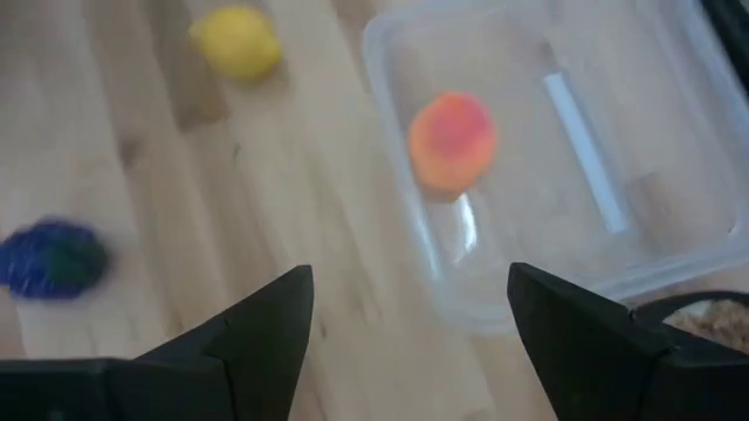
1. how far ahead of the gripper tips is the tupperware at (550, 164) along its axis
5.9 inches.
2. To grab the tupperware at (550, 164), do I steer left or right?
Right.
